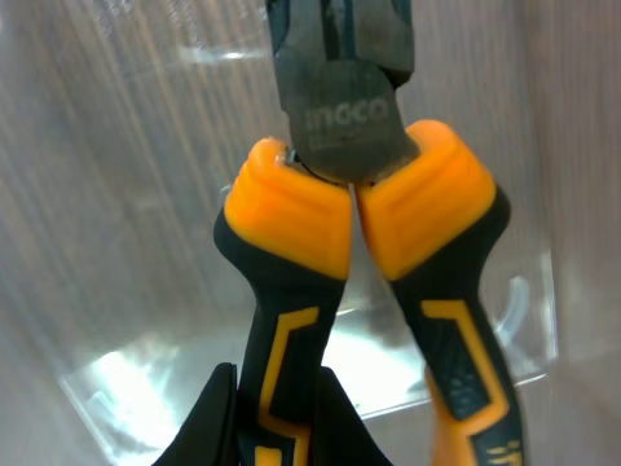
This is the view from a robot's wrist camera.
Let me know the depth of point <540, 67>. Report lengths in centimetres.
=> Approx. 11.4 centimetres.
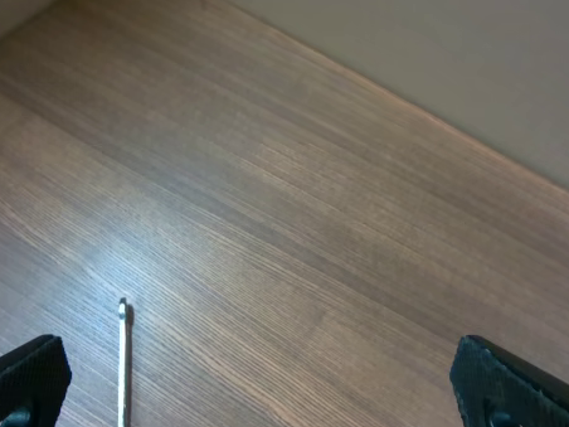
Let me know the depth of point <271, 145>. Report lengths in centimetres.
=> Approx. 44.7 centimetres.
